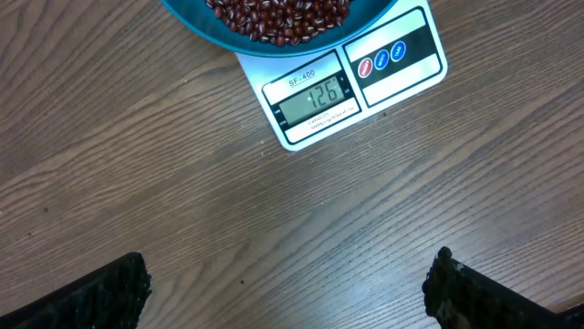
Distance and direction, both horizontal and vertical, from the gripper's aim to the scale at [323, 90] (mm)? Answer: 25 mm to the right / 20 mm up
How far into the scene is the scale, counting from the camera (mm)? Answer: 247 mm
